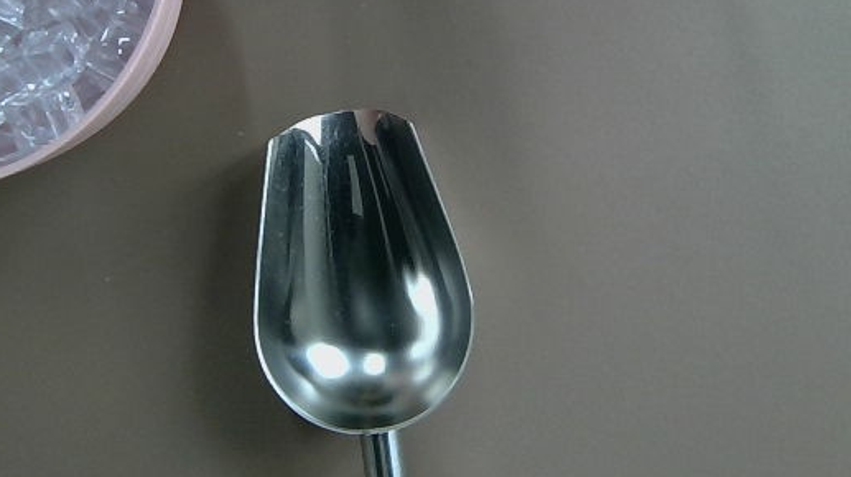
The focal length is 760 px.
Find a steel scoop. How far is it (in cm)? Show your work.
Location: (364, 295)
Edge pixels: (362, 111), (362, 449)
Size in pixels = 449 - 111 = 338 px
Real size: about 15.3 cm
Depth = focal length * real size / size in pixels = 760 * 15.3 / 338 = 34.4 cm
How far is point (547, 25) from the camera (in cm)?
37.6
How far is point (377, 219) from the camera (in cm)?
35.6
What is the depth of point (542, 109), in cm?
37.3
